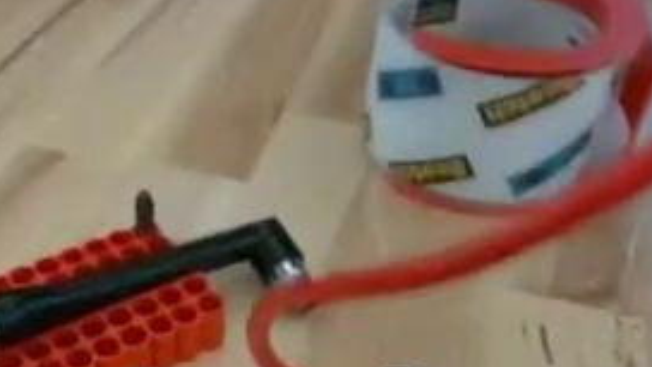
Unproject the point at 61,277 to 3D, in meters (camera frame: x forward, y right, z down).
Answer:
(0.209, -0.075, 0.026)

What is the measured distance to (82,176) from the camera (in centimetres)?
27.4

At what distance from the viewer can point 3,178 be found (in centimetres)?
26.9

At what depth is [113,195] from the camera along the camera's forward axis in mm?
266

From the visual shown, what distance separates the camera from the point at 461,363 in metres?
0.222

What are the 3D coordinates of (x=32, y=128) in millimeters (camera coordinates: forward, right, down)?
(297, -116, -23)

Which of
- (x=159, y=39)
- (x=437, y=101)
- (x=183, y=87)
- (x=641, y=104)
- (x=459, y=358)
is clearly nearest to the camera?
(x=459, y=358)

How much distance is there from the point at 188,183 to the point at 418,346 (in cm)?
10.3

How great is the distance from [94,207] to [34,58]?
118 millimetres

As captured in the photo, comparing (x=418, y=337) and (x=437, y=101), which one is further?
(x=437, y=101)

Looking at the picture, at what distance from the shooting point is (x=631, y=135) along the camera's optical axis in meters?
0.299

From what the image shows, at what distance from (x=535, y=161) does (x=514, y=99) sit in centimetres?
2.7

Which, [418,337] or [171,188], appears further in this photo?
[171,188]

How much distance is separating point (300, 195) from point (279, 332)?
68 millimetres

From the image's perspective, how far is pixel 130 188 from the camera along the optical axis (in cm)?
27.1

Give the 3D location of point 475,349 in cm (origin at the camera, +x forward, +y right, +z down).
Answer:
(22.7, 4.2, 4.7)

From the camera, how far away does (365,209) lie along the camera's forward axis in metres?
0.275

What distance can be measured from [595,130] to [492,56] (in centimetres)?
5.0

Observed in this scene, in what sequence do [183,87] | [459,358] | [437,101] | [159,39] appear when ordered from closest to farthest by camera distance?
[459,358] < [437,101] < [183,87] < [159,39]

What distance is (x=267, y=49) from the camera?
0.369 m

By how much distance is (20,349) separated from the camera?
7.29 inches

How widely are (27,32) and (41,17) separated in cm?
1.6

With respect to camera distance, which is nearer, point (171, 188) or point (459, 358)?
point (459, 358)
